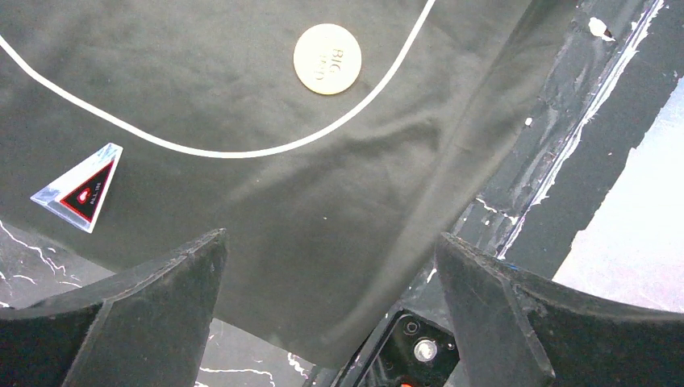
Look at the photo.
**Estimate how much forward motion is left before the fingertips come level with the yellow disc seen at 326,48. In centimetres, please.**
About 17.0 cm

